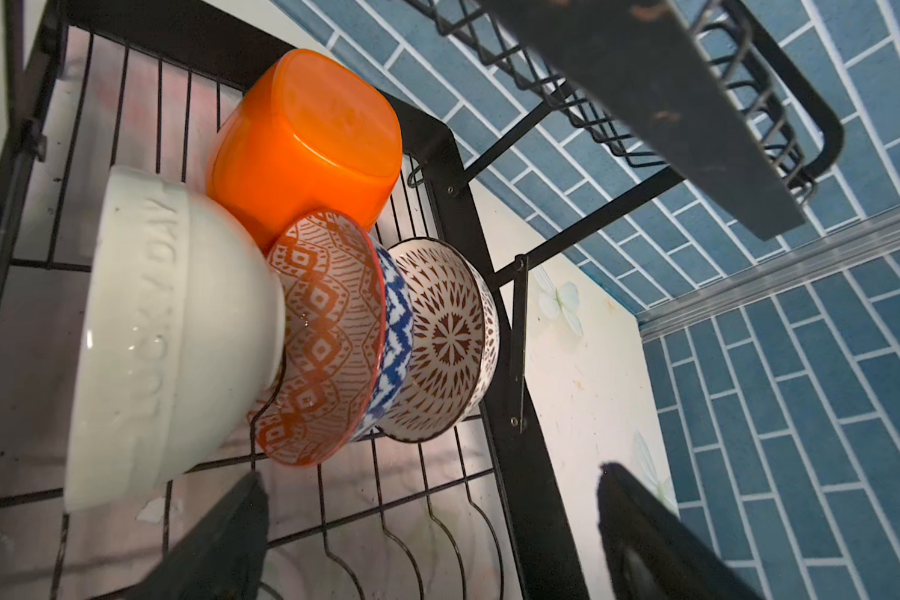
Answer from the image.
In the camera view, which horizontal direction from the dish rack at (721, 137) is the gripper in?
left

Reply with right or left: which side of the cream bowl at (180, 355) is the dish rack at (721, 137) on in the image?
right

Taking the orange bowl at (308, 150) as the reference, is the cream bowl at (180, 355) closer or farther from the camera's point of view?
closer

